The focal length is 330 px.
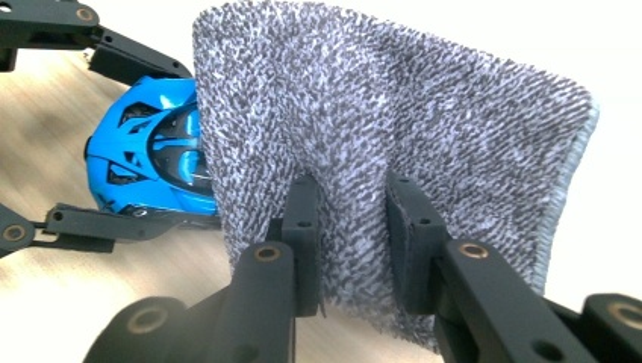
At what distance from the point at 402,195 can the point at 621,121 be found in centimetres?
17.7

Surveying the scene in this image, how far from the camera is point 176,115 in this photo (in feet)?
0.462

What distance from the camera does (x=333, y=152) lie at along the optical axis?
0.086 m

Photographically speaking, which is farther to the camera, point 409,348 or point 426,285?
point 409,348

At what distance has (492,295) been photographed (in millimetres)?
56

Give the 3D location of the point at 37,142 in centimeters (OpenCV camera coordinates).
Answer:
(-13.7, -1.9, 15.8)

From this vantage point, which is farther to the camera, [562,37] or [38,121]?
[562,37]

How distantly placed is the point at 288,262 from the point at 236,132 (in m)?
0.044

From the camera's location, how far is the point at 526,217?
0.090 m

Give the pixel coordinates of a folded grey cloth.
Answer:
[394, 136]

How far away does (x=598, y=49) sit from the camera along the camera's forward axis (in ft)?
0.632

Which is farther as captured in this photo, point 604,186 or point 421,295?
point 604,186

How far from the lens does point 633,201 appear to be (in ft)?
0.540

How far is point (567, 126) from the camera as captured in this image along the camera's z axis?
85 mm

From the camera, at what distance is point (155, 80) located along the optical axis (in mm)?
144

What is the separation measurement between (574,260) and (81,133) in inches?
9.67

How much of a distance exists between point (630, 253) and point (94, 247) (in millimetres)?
236

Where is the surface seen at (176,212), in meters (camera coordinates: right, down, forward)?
(-0.057, 0.012, 0.129)
